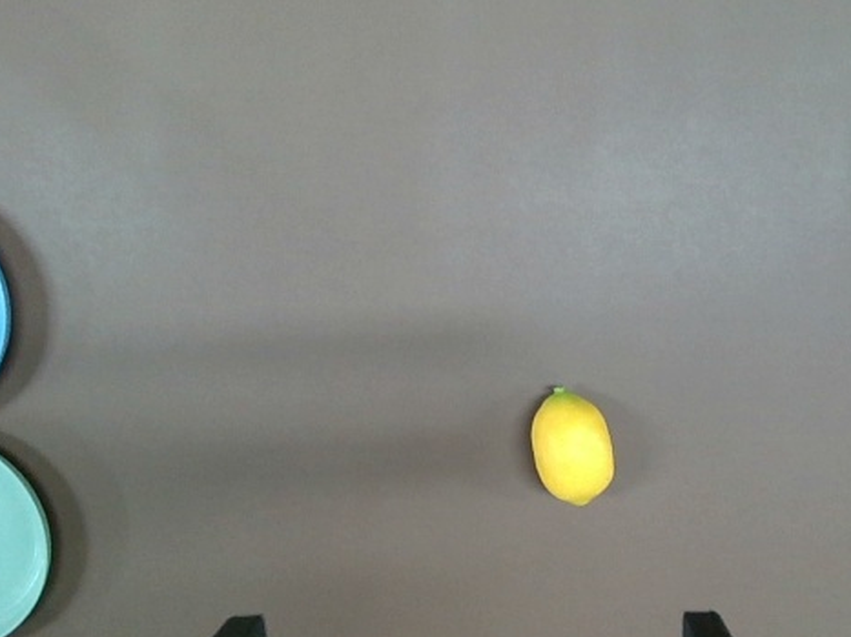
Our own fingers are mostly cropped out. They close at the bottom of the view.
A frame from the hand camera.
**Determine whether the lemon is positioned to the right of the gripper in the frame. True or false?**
true

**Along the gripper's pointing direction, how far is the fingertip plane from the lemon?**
34.8 centimetres

